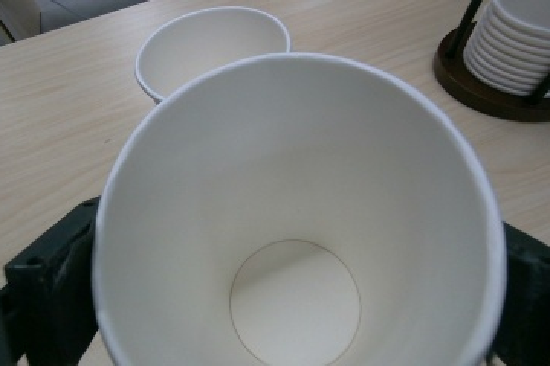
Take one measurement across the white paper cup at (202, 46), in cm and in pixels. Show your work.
Actual span ≈ 7.4 cm
Endpoints: (136, 72), (275, 18)
Apparent span = √((275 − 136)² + (72 − 18)²) = 149 px
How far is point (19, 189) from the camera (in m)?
0.238
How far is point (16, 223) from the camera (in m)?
0.222
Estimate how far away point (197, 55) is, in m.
0.190
